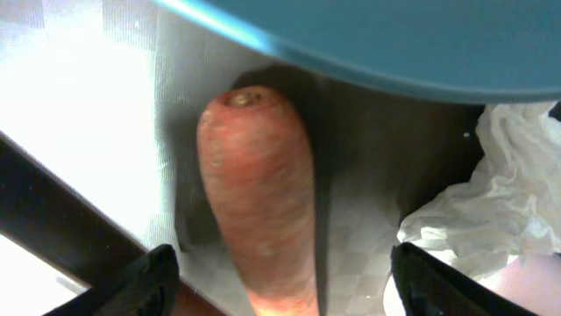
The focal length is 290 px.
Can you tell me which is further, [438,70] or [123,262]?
[123,262]

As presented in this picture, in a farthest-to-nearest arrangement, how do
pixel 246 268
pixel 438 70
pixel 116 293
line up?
1. pixel 246 268
2. pixel 116 293
3. pixel 438 70

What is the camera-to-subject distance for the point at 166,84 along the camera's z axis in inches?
3.09

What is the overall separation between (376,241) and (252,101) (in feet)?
0.269

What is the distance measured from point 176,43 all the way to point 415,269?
0.087 metres

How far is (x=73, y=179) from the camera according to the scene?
0.281 feet

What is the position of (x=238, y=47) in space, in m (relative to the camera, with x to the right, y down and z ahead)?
(-0.012, -0.030, 0.077)

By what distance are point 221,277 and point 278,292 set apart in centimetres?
3.0

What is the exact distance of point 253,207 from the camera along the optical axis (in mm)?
73

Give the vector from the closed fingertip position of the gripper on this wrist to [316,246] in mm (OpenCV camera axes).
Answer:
(14, 1, 18)

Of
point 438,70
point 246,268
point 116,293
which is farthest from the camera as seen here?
point 246,268

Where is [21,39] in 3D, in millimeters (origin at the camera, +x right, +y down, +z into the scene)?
(-64, -29, 69)

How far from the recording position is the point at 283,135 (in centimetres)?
7.0

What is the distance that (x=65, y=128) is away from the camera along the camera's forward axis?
79 mm

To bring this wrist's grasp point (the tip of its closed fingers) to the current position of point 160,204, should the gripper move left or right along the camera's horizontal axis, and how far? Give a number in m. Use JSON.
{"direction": "left", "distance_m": 0.039}

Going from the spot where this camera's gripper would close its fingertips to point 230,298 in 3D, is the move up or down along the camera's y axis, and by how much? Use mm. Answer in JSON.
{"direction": "down", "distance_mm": 25}

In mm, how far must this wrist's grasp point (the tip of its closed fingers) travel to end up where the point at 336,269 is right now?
37

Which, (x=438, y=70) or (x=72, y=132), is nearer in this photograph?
(x=438, y=70)

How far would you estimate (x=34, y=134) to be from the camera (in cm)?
7.9

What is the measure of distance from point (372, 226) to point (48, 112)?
113 millimetres

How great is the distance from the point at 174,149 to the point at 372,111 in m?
0.063

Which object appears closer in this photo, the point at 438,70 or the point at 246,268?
the point at 438,70

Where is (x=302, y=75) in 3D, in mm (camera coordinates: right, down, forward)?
(6, -24, 83)

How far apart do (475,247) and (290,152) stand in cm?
6.7

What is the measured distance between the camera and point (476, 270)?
0.090 metres

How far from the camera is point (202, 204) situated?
0.097 m

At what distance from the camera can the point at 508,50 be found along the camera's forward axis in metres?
0.043
